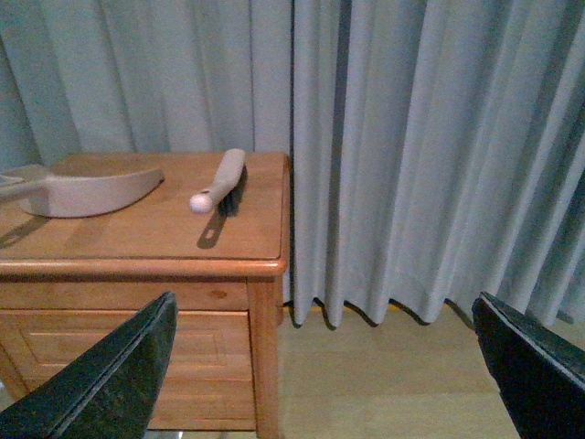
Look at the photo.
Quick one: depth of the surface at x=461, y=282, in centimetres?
I'd estimate 103.8 centimetres.
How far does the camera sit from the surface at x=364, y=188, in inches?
Roughly 33.4 inches from the viewpoint.
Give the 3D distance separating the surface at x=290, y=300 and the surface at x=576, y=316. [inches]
33.2 inches
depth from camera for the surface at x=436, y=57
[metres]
The depth is 0.669 metres.
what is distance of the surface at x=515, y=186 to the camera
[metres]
0.833 metres.
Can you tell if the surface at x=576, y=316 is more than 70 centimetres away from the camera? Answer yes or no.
Yes.
